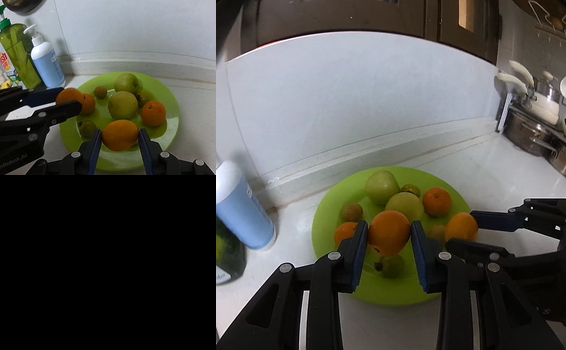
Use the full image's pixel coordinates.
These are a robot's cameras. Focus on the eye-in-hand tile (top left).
How far does the green plate at pixel [172, 119] lie from the point of view of this shot? Use a full sentence.

Along the camera's viewing axis, the green plate at pixel [172, 119] is 17.3 centimeters out.

Camera distance of the surface at [98, 22]? Use a full sentence.

The z-distance from the camera to the surface at [98, 22] is 25.1 centimeters.

Is the surface at [15, 107] set back farther from the camera than the surface at [49, 78]?

No

Give me the depth of the surface at [41, 45]. Use a full sentence.

The range from the camera to the surface at [41, 45] is 23.9 centimeters.

Not the pixel distance, the real one: how far is the surface at [41, 45] from the green plate at pixel [172, 119]? Use a full sentence.

The Euclidean distance from the surface at [41, 45] to the green plate at pixel [172, 119] measures 30.8 centimeters.

